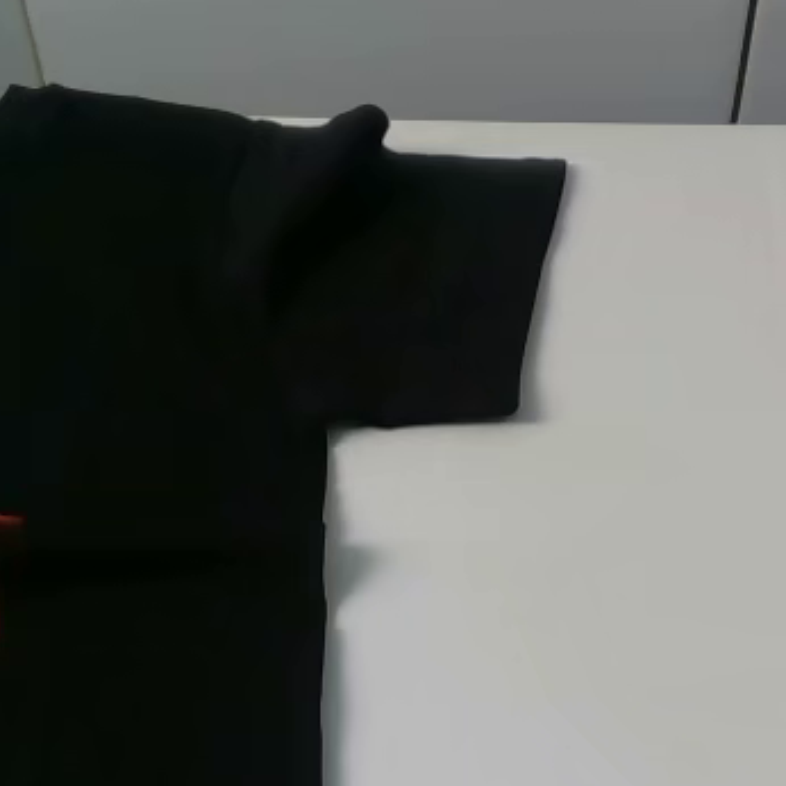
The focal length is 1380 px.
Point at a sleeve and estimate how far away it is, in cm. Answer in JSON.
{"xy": [391, 269], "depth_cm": 59.2}
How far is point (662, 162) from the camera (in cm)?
66.0
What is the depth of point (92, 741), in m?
0.427
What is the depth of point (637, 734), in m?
0.438
